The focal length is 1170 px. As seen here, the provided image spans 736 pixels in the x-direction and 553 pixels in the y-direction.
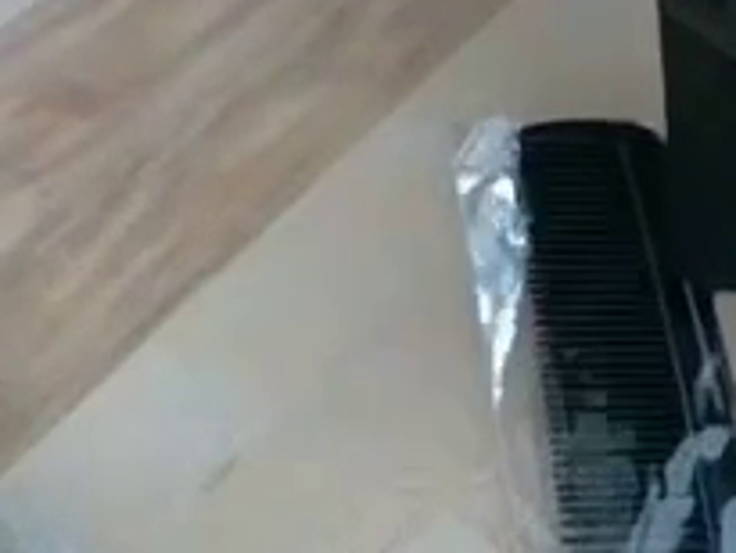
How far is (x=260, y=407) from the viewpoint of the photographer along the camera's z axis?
15.9 centimetres

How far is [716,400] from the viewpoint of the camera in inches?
6.45

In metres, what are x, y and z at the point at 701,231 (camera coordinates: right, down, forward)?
(0.049, -0.007, 0.167)

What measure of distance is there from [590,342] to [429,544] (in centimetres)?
3.8

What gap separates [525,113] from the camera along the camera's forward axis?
0.186 meters

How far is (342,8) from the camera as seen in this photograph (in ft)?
0.626

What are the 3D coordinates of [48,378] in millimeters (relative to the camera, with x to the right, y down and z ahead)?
(-39, 14, 158)

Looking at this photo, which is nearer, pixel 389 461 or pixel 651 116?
pixel 389 461

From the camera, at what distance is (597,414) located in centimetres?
16.1

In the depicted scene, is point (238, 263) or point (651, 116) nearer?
point (238, 263)

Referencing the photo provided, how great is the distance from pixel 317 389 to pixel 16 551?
0.042m

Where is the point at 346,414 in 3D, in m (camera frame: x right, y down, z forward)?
(-0.002, 0.019, 0.159)

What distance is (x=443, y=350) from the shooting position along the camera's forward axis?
0.165 m

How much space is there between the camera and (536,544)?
15.3 centimetres

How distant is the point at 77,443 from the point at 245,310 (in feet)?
0.091

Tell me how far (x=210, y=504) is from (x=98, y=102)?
6.1cm

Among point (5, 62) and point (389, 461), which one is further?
point (5, 62)

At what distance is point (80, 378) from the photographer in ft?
0.519

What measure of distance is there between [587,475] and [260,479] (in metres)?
0.043

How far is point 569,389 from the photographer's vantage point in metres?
0.163
